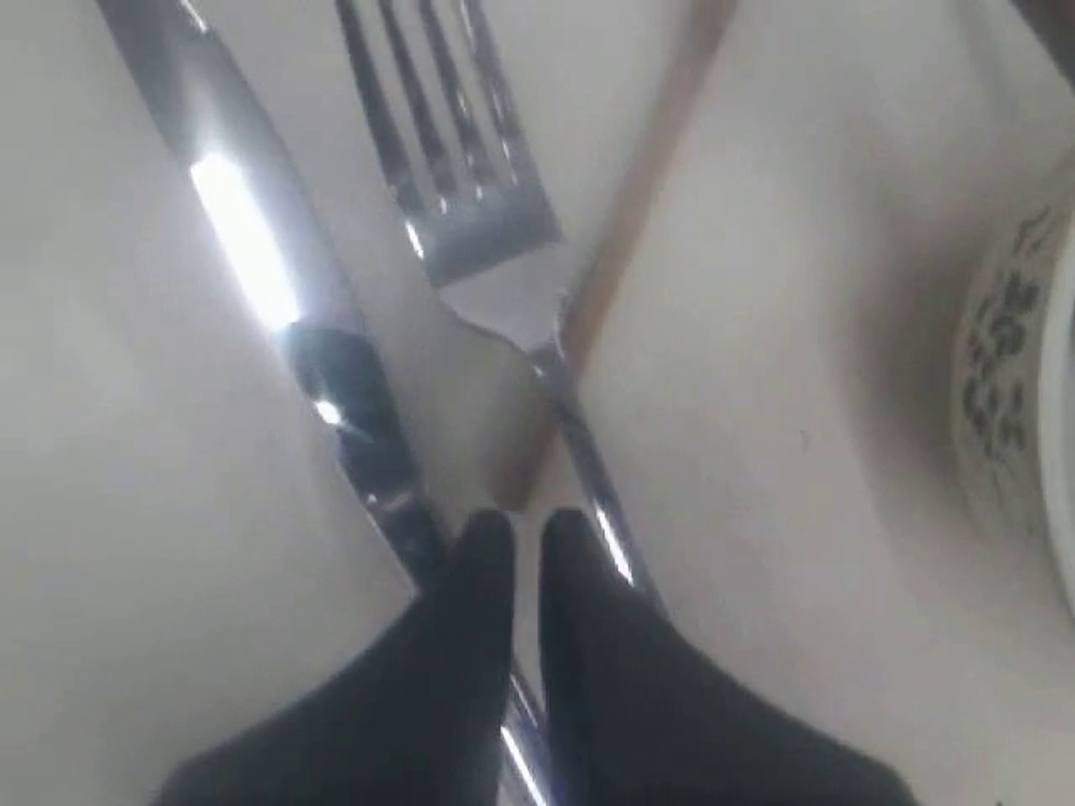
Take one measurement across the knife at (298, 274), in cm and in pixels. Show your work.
Physical size ≈ 1.5 cm
Edges: (249, 300), (335, 255)
Apparent size = √((335 - 249)² + (300 - 255)²) = 97 px
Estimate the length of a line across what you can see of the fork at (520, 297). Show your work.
Physical size ≈ 2.1 cm
Edges: (464, 321), (580, 272)
Apparent size = √((580 - 464)² + (321 - 272)²) = 126 px
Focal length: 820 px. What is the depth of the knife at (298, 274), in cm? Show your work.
Distance from the camera = focal length · physical size / apparent size = 820 · 1.5 / 97 = 12.7 cm
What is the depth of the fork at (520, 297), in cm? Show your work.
Distance from the camera = focal length · physical size / apparent size = 820 · 2.1 / 126 = 13.7 cm
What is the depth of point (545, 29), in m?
0.14
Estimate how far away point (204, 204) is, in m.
0.13
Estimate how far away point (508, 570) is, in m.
0.10
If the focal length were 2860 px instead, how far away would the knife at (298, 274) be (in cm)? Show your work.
Distance from the camera = focal length · physical size / apparent size = 2860 · 1.5 / 97 = 44.2 cm
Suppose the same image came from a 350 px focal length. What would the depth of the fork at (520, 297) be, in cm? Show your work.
Distance from the camera = focal length · physical size / apparent size = 350 · 2.1 / 126 = 5.8 cm
